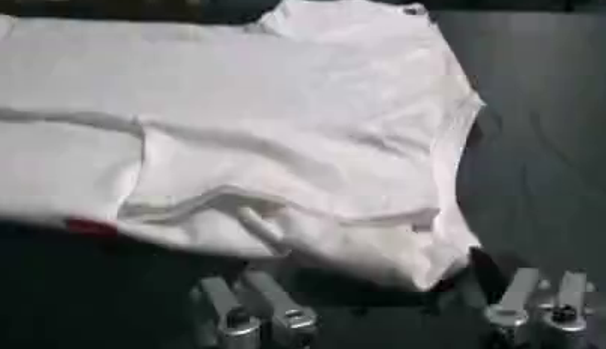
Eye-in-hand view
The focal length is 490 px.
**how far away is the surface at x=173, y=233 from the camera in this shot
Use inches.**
10.7 in

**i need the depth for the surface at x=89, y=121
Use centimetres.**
38.3 cm

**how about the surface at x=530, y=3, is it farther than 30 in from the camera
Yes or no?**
Yes

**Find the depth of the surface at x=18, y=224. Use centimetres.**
30.6 cm

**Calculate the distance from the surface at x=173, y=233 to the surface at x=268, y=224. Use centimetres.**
5.3 cm

